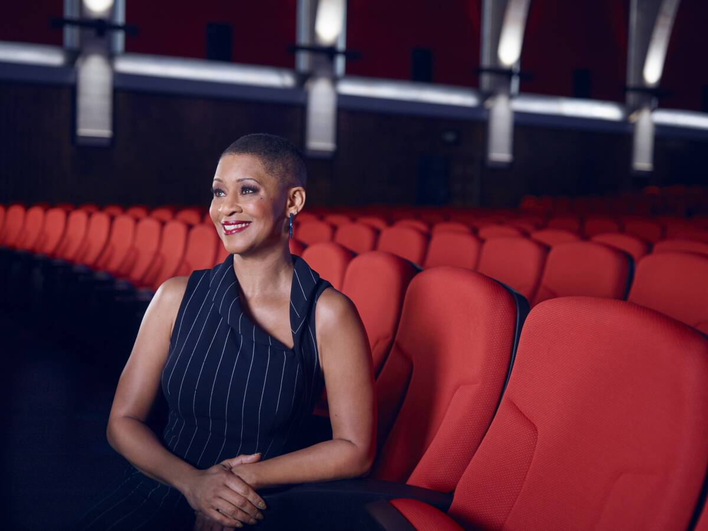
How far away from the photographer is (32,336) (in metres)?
5.59

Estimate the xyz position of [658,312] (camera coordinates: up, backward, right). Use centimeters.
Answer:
(-8, -123, 52)

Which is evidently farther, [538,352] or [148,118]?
[148,118]

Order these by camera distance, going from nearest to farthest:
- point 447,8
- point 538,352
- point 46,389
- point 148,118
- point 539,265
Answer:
point 538,352 < point 539,265 < point 46,389 < point 148,118 < point 447,8

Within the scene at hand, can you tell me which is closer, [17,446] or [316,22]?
[17,446]

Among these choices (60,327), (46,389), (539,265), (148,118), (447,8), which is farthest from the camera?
(447,8)

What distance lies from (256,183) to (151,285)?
3892 millimetres

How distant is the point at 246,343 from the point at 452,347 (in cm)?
49

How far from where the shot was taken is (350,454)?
5.17 ft

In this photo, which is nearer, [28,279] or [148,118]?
[28,279]

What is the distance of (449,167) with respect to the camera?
1883cm

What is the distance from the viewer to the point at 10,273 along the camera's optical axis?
7.21 metres

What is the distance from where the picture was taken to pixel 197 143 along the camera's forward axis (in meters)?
15.7

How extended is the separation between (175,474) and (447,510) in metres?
0.62

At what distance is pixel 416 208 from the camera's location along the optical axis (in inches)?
499

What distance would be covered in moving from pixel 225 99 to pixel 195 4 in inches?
81.6

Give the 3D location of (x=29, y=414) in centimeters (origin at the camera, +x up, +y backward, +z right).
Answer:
(-77, -373, -168)

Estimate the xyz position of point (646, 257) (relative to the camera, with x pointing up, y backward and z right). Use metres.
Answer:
(0.03, -2.46, 1.00)

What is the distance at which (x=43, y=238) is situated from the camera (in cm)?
778

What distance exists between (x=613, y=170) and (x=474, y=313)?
800 inches

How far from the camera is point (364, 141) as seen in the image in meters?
17.4

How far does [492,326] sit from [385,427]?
490mm

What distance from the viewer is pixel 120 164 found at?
48.9 ft
